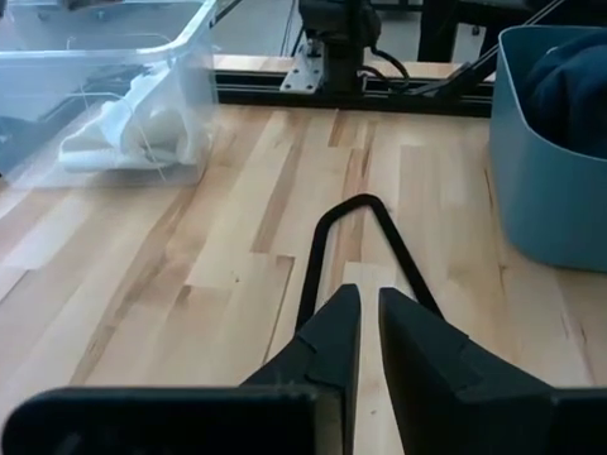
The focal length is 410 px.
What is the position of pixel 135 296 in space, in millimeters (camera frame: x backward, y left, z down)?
(-364, 145, 60)

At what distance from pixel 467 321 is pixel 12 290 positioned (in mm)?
391

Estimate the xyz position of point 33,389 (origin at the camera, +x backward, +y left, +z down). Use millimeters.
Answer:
(-306, 195, 118)

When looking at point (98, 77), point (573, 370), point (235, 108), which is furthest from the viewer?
point (235, 108)

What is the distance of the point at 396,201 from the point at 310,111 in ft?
0.80

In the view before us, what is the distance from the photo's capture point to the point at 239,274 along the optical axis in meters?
0.38

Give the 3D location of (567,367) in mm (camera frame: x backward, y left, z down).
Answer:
(-281, -191, 101)

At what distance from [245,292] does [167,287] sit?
71mm

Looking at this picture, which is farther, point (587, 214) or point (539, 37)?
point (539, 37)

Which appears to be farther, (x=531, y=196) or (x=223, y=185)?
(x=223, y=185)

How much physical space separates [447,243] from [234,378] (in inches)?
8.96

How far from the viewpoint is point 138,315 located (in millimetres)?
349

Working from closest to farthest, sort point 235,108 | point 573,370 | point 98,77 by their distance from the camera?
point 573,370
point 98,77
point 235,108

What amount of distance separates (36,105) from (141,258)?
19.4 cm

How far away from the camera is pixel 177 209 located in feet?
1.49

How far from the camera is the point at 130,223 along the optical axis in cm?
43.8

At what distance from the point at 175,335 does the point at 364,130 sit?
1.214 feet

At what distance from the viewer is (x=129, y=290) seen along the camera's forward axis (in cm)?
37.1

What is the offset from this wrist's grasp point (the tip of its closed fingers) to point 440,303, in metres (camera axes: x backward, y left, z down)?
(-0.226, -0.097, 0.044)

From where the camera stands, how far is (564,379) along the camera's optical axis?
27.5 centimetres

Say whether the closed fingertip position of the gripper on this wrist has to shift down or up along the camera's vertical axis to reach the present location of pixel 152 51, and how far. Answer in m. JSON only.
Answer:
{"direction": "up", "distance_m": 0.183}

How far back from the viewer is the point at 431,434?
0.07 m

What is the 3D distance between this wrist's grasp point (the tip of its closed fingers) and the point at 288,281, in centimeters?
26.2

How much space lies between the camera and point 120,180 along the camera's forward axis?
0.47 m

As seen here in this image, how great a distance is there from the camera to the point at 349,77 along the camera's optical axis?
0.55 meters

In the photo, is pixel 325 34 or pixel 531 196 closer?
pixel 531 196

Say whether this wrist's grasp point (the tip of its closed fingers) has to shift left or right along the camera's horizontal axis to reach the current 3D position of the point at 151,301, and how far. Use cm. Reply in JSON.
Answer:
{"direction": "left", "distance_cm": 14.8}
